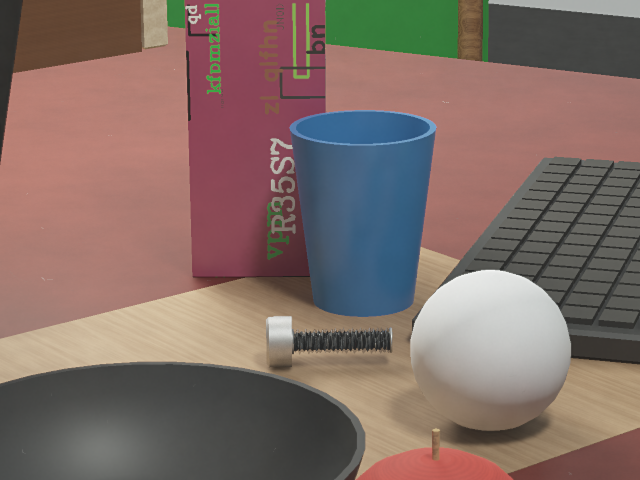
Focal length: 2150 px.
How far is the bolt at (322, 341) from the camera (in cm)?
97.3
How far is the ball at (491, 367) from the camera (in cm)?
88.7
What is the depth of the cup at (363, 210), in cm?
110.6
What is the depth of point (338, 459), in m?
0.783
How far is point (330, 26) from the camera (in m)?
2.381
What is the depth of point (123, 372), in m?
0.840
